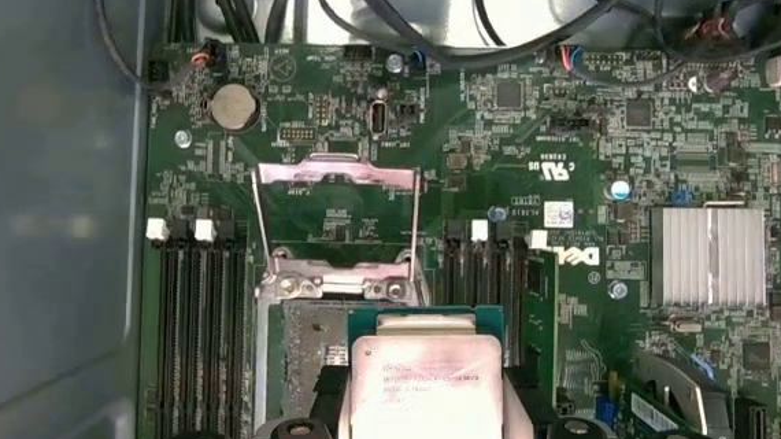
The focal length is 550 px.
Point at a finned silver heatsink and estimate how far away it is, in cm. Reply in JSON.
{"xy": [709, 250], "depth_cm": 22.7}
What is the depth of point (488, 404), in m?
0.15
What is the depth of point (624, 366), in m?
0.24
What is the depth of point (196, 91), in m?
0.24
